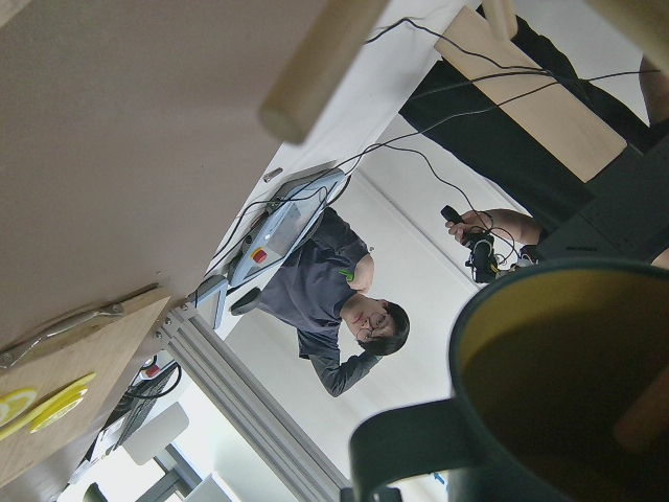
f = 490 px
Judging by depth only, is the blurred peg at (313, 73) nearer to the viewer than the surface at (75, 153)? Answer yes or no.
Yes.
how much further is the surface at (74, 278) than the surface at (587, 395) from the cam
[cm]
21.1 centimeters.
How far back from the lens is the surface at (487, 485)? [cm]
12.0 centimeters.
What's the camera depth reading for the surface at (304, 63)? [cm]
7.9 centimeters.
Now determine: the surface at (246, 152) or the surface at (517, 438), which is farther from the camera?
The surface at (246, 152).
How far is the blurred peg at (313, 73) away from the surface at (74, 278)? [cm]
36.8 centimeters.
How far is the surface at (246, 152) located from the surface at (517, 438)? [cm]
33.9 centimeters.
